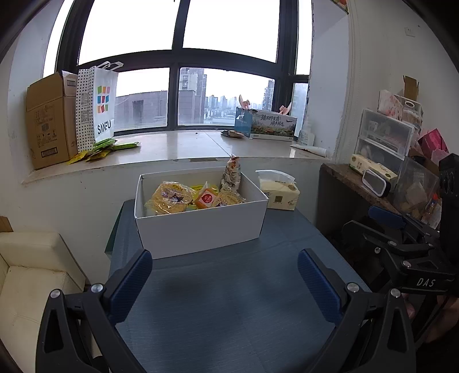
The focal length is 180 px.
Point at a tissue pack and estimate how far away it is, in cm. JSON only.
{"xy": [278, 192], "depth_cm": 54.2}
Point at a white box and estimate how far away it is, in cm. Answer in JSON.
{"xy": [200, 226], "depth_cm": 35.6}
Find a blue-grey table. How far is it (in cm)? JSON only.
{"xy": [229, 310], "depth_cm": 27.9}
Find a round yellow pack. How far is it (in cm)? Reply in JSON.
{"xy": [170, 198], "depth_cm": 36.3}
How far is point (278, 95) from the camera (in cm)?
104.1
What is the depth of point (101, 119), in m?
0.638
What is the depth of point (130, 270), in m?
0.083
